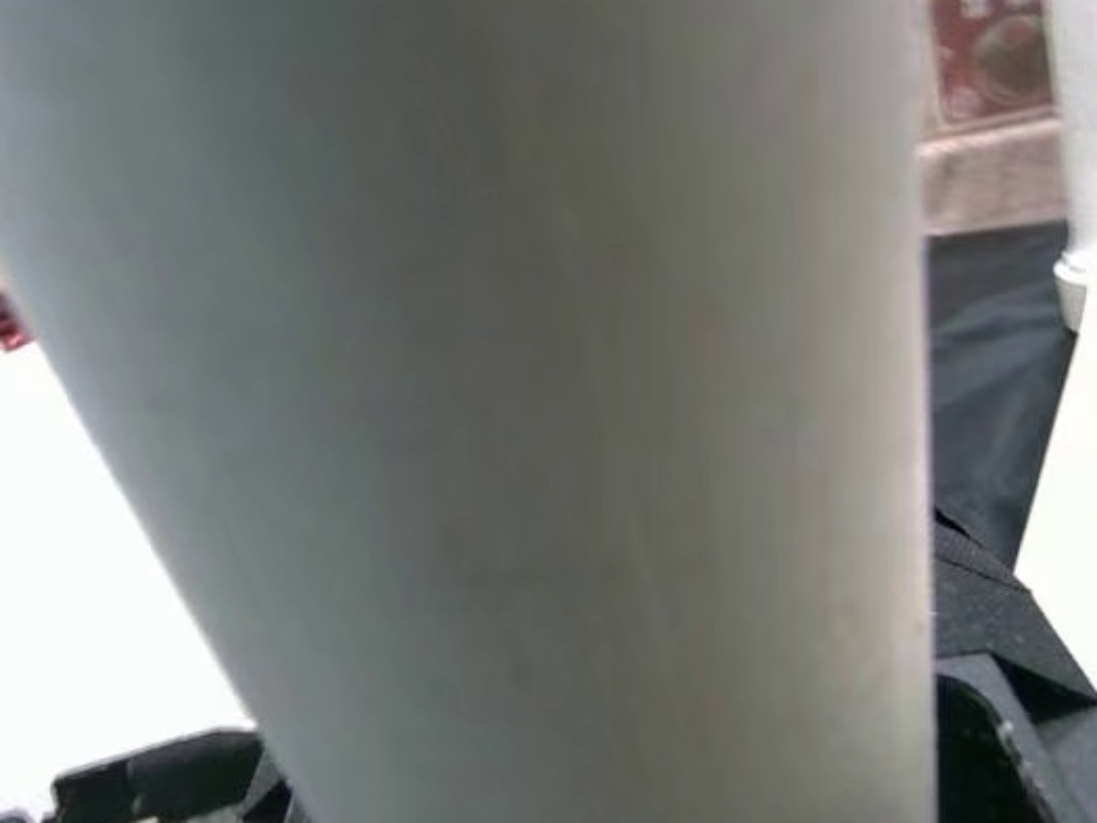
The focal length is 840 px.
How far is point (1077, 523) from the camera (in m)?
0.297
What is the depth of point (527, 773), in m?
0.057
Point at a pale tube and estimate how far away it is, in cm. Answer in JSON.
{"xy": [510, 351], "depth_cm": 4.5}
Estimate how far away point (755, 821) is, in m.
0.061
